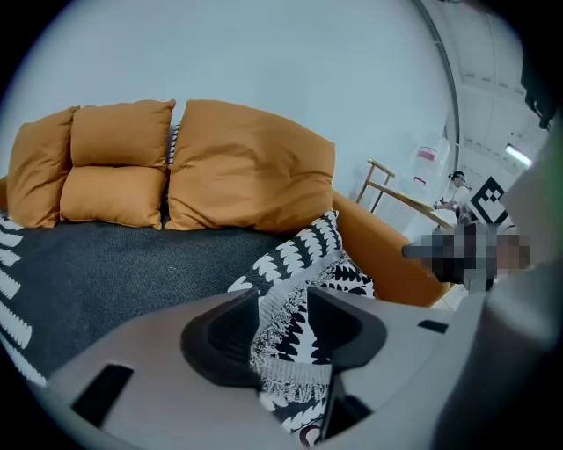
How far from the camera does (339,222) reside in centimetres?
49.0

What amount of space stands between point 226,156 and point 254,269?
0.264 meters

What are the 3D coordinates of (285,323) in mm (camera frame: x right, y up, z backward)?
(6, -143, -165)

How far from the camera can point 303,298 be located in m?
0.210

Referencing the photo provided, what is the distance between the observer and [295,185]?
1.225 ft

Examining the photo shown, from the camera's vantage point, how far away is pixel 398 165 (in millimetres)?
844

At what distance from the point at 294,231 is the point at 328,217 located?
0.112m

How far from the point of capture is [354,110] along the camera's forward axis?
1.618 feet

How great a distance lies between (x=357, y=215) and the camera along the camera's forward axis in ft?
1.421

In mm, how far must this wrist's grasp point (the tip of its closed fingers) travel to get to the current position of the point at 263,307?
100

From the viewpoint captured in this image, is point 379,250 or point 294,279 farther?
point 379,250

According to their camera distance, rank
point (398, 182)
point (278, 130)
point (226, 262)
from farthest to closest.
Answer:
point (398, 182) > point (278, 130) > point (226, 262)

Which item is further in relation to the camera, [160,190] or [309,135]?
[309,135]

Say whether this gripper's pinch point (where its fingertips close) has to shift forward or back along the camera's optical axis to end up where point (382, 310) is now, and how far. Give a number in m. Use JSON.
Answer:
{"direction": "back", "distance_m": 0.061}

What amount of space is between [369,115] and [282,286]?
3.020ft

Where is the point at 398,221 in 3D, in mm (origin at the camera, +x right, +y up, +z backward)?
(931, 20, -859)

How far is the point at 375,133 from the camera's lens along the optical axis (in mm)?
608

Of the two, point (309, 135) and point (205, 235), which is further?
point (309, 135)

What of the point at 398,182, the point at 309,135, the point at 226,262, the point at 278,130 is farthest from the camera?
the point at 398,182

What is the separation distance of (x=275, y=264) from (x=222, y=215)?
0.171 metres

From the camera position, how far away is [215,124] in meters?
0.257

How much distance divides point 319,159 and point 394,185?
994 mm

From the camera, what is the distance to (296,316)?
17.4 cm

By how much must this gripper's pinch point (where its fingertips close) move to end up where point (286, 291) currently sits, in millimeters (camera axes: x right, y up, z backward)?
(1, -58, -98)

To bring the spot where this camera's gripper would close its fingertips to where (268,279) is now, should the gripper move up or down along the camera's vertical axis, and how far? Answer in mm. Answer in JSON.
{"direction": "down", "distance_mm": 36}

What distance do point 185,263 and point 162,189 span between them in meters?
0.218

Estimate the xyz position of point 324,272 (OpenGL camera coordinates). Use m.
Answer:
(0.097, -0.110, -0.282)
